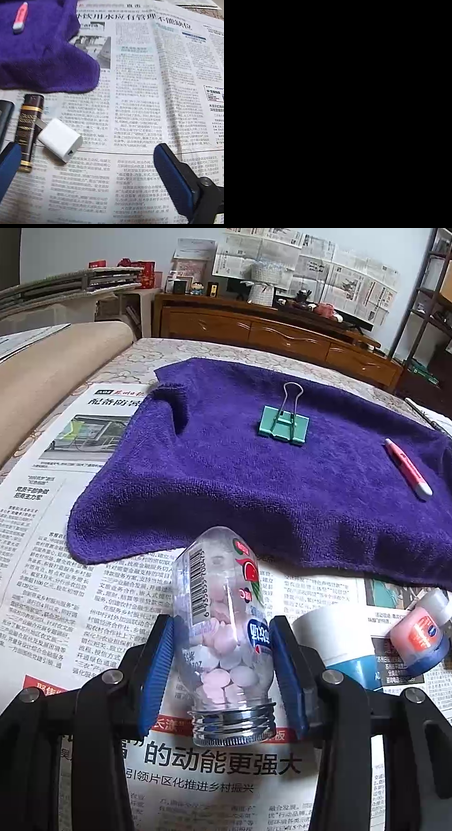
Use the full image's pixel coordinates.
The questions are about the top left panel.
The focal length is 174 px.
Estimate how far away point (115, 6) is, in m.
0.270
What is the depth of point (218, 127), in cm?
15.2
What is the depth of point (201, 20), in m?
0.254
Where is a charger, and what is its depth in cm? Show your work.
Position in the image: (60, 139)
Endpoints: (47, 148), (65, 124)
Apparent size = √((65 - 47)² + (148 - 124)²) = 30 px
Real size ≈ 2.5 cm
Distance from the camera = focal length · real size / apparent size = 174 · 2.5 / 30 = 14.5 cm
